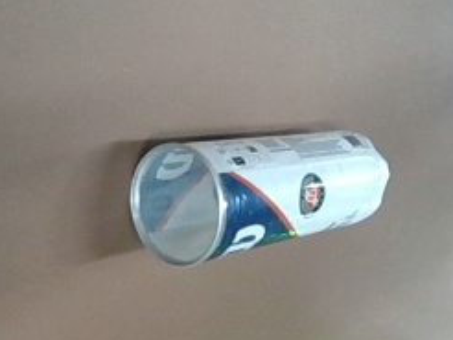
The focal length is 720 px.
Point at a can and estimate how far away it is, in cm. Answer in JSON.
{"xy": [220, 197], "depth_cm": 41.4}
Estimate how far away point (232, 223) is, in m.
0.422
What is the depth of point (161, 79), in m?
0.437
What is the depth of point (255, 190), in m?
0.432
